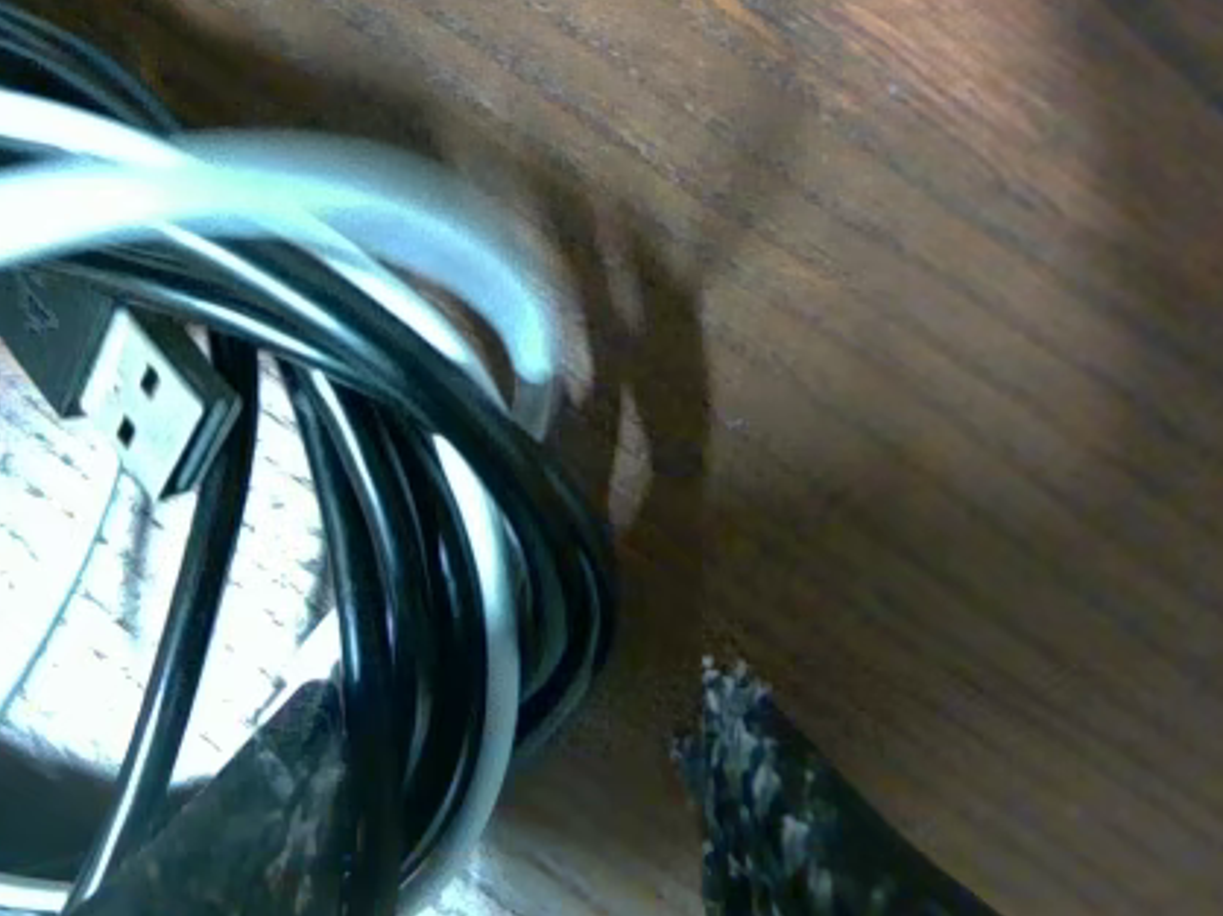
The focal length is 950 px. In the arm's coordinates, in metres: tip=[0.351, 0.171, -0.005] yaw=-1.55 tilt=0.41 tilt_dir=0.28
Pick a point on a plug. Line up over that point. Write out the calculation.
Plug: pixel (159, 402)
Going straight down, the gripper lands at: (504, 786)
Gap right in the image: about -0.032 m
Gap up in the image: about 0.039 m
Image right, in the arm's axes = (cos(yaw), sin(yaw)) = (cos(-1.55), sin(-1.55)) = (0.021, -1.000)
Image up, in the arm's axes = (-sin(yaw), cos(yaw)) = (1.000, 0.021)
Move = gap right * image right + gap up * image up = -0.032 * (0.021, -1.000) + 0.039 * (1.000, 0.021) = (0.038, 0.033) m
Target = tip + move = (0.351, 0.171) + (0.038, 0.033) = (0.389, 0.204) m
Length of the move = sqrt(0.038^2 + 0.033^2) = 0.050 m
Already lined up (within 0.02 m)? 0.050 >= 0.02, so no
